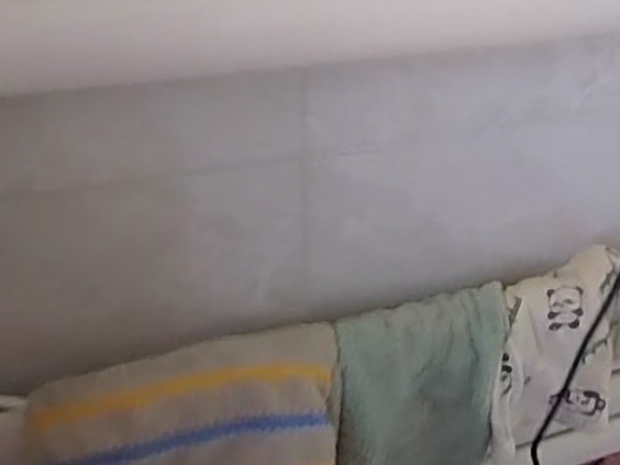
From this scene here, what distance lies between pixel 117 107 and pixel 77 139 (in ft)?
0.096

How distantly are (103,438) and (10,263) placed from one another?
4.71 inches

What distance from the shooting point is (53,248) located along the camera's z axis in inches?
19.23

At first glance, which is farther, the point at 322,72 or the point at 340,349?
the point at 340,349

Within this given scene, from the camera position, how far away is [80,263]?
499 millimetres

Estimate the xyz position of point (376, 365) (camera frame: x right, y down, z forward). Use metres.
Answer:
(0.048, 0.092, 0.519)

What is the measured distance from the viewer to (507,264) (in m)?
0.592

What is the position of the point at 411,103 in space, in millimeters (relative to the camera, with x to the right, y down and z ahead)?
(70, -88, 493)

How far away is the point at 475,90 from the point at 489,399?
226mm

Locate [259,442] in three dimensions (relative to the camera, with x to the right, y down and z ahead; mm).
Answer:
(-29, 133, 492)

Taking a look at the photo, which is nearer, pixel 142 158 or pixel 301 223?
pixel 142 158

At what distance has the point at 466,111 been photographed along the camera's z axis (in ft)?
1.661

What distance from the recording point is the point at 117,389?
492 millimetres

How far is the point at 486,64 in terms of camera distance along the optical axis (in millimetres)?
483

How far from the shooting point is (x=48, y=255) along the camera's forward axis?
0.490 meters

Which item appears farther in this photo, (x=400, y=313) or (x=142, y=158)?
(x=400, y=313)

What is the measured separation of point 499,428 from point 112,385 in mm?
270

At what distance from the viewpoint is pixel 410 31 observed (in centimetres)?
45.2

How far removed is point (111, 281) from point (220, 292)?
0.241ft

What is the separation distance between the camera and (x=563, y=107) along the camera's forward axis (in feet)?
1.705

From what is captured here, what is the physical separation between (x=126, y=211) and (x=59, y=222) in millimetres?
38
